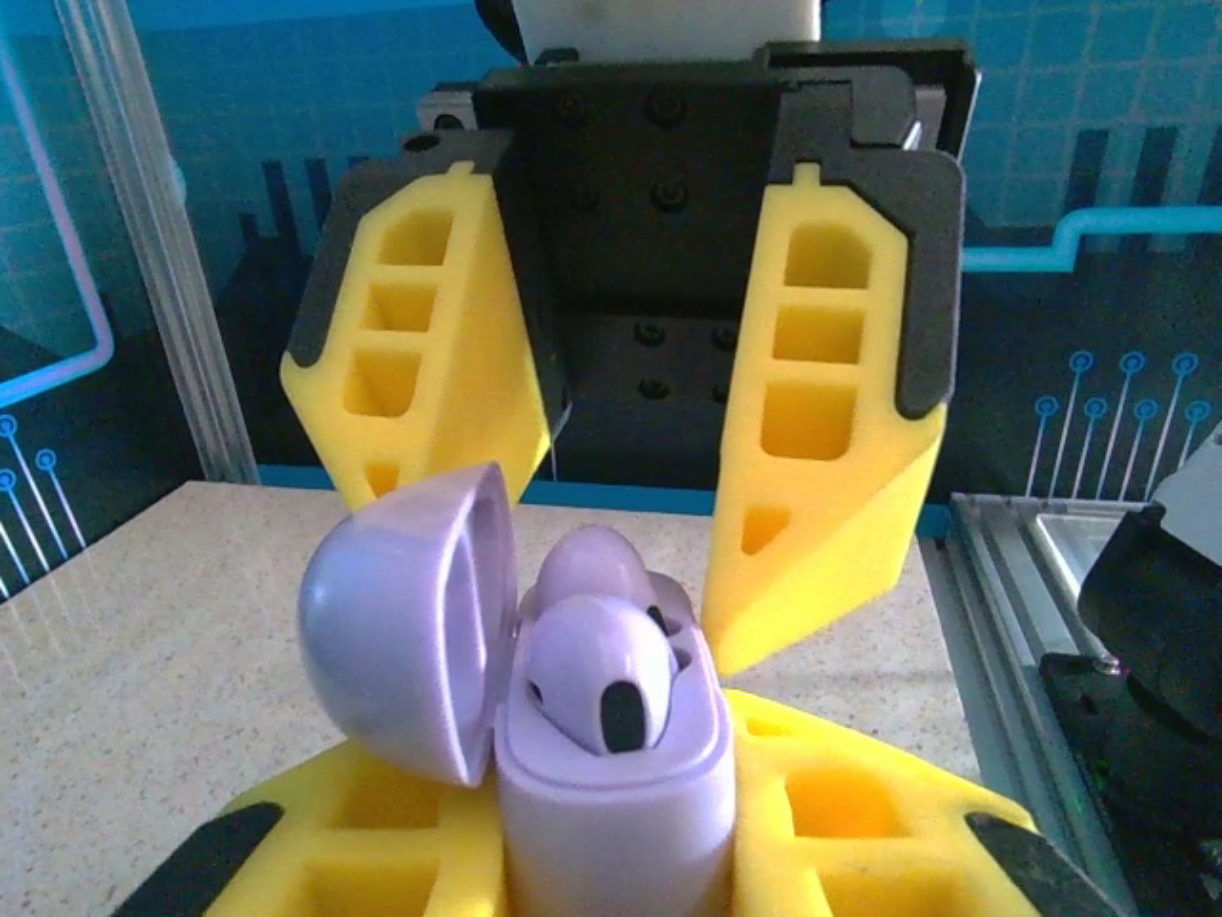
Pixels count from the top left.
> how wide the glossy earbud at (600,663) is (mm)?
12 mm
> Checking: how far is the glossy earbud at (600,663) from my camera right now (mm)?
58 mm
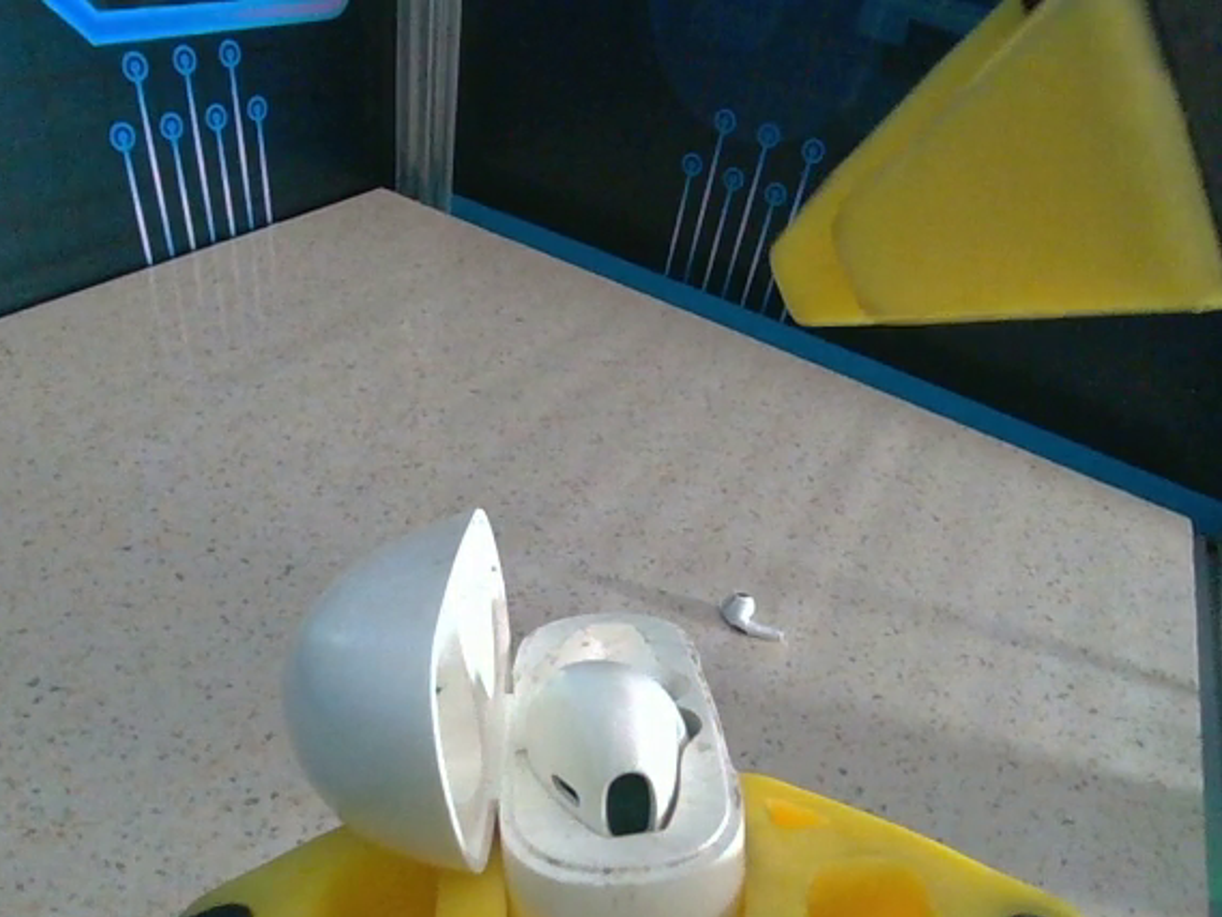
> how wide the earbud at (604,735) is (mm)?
14 mm
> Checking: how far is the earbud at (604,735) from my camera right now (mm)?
66 mm
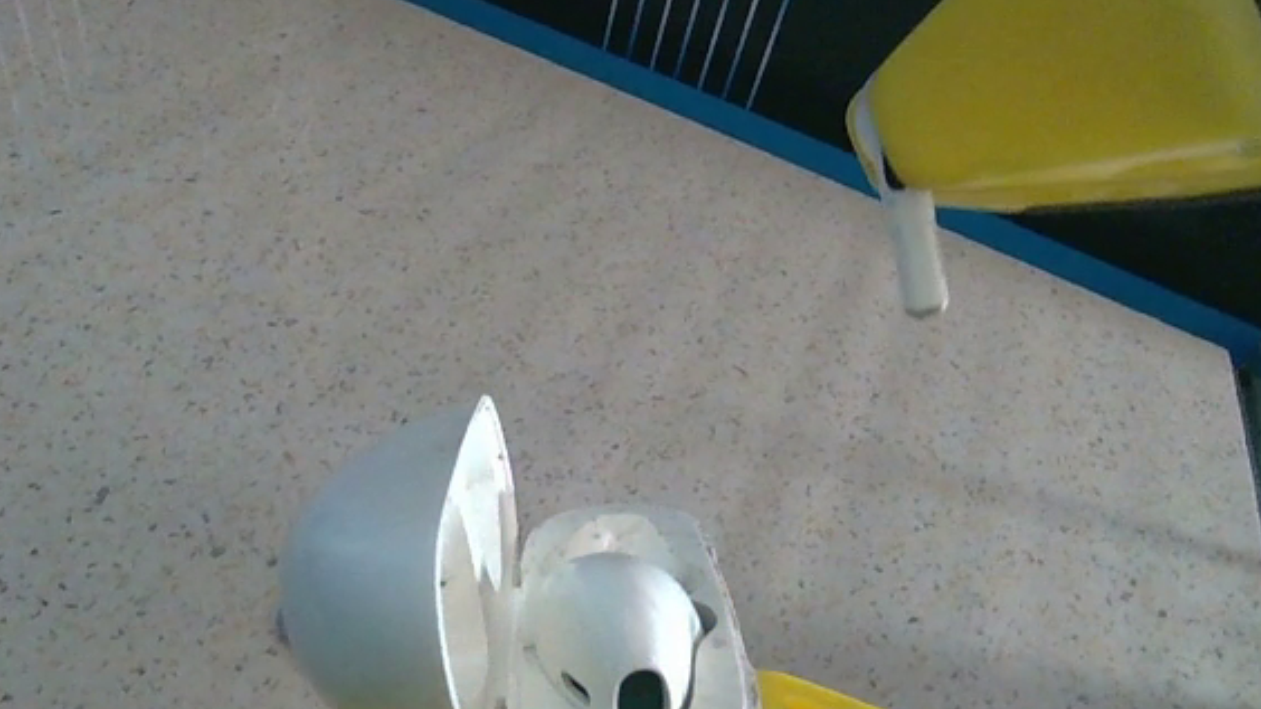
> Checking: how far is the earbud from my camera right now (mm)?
65 mm
